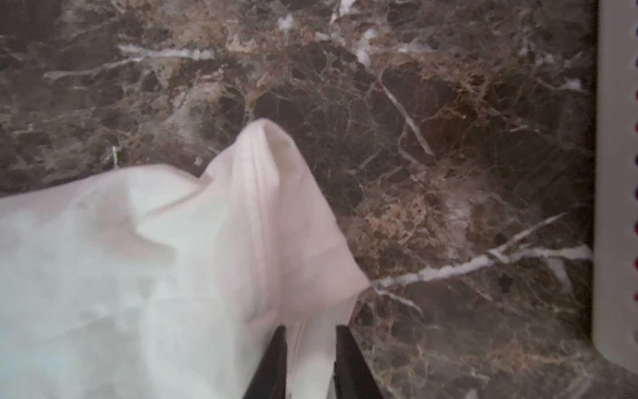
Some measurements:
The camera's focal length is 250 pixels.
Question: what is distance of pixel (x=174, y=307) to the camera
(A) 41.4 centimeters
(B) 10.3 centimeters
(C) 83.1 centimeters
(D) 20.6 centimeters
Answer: (B)

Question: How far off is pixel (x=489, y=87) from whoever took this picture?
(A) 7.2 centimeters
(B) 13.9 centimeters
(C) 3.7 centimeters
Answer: (B)

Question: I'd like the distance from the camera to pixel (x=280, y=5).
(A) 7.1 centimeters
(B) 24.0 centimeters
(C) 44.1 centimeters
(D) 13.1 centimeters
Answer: (D)

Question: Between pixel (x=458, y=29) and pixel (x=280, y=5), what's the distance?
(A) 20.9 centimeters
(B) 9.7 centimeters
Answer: (B)

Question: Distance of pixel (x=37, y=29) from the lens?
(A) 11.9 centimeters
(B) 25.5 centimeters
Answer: (A)

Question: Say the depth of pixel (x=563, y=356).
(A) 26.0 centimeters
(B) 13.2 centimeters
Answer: (B)

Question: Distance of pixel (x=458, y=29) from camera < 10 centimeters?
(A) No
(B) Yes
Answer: (A)

